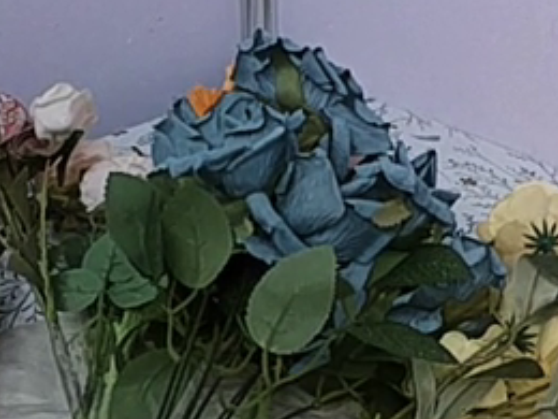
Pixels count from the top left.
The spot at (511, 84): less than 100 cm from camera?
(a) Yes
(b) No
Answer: (a)
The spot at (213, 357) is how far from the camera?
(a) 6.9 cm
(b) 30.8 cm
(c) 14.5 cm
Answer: (b)
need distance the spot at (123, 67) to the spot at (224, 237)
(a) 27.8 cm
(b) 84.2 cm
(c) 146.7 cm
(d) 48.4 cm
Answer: (d)
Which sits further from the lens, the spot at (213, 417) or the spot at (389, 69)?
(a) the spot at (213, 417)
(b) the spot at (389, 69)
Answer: (b)
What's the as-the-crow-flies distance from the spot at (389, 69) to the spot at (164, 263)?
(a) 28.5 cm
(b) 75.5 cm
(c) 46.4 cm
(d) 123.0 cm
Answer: (c)
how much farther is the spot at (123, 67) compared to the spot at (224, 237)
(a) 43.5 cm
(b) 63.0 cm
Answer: (a)
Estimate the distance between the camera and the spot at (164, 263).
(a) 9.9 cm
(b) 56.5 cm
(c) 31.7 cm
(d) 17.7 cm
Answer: (c)
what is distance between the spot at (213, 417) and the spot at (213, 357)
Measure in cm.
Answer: 2.7 cm
